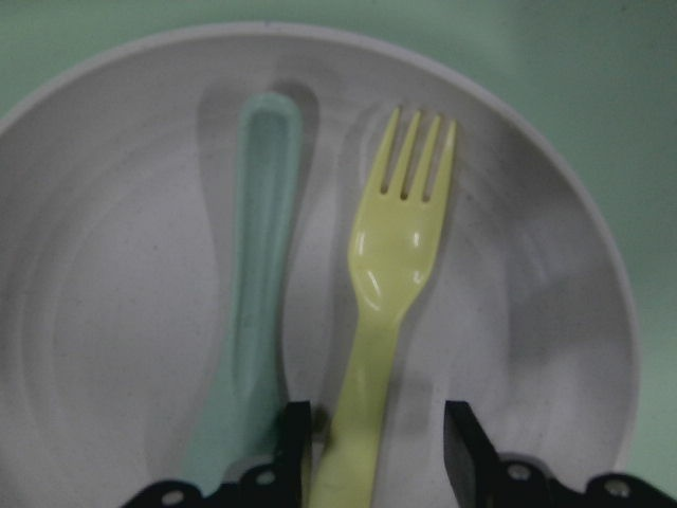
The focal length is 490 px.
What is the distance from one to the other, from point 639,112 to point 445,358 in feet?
0.306

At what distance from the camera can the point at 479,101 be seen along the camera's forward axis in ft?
0.402

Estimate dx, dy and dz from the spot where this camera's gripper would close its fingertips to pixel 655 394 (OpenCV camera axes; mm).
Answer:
(93, -11, 3)

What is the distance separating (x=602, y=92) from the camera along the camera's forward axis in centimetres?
14.3

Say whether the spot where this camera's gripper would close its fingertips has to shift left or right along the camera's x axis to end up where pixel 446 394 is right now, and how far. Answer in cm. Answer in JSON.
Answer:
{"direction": "right", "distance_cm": 2.2}

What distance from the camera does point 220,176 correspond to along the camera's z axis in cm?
14.2

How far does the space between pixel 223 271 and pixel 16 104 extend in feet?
0.251

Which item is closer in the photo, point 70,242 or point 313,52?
point 313,52

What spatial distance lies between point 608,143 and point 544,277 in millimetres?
45

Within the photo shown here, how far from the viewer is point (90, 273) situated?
5.79 inches

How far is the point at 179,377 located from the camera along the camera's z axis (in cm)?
15.5

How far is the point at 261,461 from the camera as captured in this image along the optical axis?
0.397 ft

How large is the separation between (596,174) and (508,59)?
0.142ft

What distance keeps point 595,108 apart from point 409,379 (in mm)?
99

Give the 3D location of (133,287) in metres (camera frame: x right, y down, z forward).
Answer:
(-0.063, 0.010, 0.149)

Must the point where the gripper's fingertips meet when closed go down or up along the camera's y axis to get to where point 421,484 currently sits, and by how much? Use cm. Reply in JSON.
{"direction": "down", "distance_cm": 2.0}

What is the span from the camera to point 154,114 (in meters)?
0.130

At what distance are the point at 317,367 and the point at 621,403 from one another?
0.090 m

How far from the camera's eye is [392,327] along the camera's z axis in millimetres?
143

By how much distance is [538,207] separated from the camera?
0.446 feet

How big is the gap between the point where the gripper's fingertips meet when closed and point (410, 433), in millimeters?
11

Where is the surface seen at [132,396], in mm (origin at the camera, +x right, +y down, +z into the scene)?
(-66, 45, 156)

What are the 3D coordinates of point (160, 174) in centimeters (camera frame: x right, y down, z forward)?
(-5.2, -2.3, 14.1)

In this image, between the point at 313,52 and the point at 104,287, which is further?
the point at 104,287
